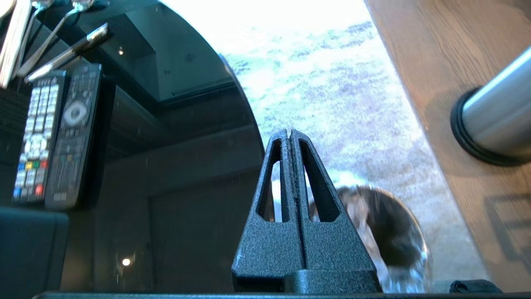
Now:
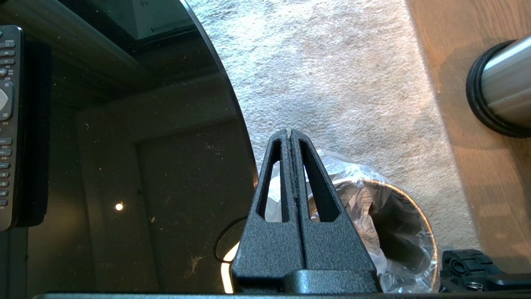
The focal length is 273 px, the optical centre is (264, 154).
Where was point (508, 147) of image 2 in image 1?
[498, 175]
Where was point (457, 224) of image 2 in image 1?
[460, 250]
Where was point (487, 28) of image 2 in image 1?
[461, 77]
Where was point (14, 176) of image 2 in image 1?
[83, 166]
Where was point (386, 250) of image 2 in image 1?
[386, 259]
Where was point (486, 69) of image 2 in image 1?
[466, 107]
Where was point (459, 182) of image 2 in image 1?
[456, 209]
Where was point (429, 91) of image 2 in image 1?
[418, 128]
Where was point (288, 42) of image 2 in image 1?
[293, 91]
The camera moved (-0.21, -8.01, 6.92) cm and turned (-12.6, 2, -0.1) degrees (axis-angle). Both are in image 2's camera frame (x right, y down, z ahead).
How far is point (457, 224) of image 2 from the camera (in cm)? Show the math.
Same point in image 1: (460, 250)
Lens distortion: small
With the camera's turn undone = (460, 250) rotated by (12.6, -2, 0.1) degrees = (437, 185)
Shift in y = 185 - 224 = -39 px
Pixels from centre = 185 - 154 = 31 px
Depth = (focal length × move down - pixels from centre × move ahead) / shift = (273 × (-8.01) - 31 × 6.92) / (-39) = (-2186.73 - 214.52) / (-39) = -2401.25 / (-39) = 61.6 cm
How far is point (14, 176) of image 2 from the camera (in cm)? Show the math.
Same point in image 1: (83, 166)
Lens distortion: small
With the camera's turn undone = (83, 166) rotated by (12.6, -2, 0.1) degrees = (66, 105)
Shift in y = 105 - 176 = -71 px
Pixels from centre = 105 - 154 = -49 px
Depth = (focal length × move down - pixels from centre × move ahead) / shift = (273 × (-8.01) - (-49) × 6.92) / (-71) = (-2186.73 - (-339.08)) / (-71) = -1847.65 / (-71) = 26.0 cm
